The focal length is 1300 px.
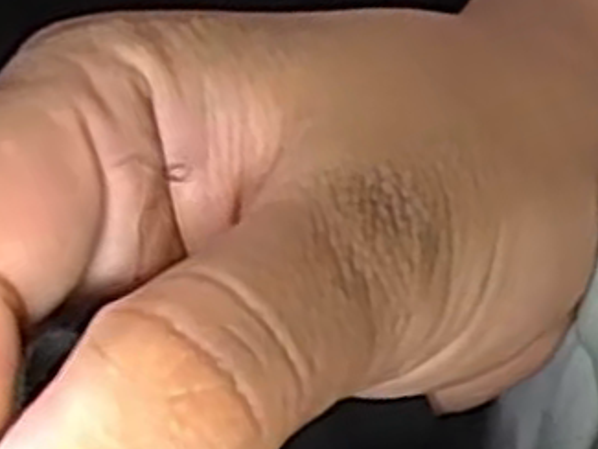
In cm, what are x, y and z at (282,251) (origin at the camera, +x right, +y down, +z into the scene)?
(-0.2, 0.3, 14.9)

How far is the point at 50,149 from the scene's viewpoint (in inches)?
6.44

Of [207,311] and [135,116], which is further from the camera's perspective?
[135,116]

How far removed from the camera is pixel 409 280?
158mm

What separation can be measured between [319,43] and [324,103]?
0.039 feet

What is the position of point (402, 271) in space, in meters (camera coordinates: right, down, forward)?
(0.012, 0.006, 0.157)

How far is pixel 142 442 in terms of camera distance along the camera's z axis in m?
0.137

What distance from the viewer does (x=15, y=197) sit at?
158 millimetres

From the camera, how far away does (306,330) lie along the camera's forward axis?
0.472 feet

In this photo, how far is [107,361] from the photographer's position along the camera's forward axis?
138 millimetres

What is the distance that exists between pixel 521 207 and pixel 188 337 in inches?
2.20

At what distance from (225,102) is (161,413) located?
0.054 meters

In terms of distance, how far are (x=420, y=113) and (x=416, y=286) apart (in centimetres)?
2.7

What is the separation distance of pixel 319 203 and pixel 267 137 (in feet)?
0.062

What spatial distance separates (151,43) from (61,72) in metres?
0.013

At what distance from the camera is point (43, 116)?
0.166 meters

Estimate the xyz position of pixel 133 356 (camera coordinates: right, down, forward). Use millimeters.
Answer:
(-17, 14, 137)

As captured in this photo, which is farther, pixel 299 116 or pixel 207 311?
pixel 299 116

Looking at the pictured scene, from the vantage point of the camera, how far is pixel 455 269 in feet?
0.536

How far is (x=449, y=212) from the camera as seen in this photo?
165 mm
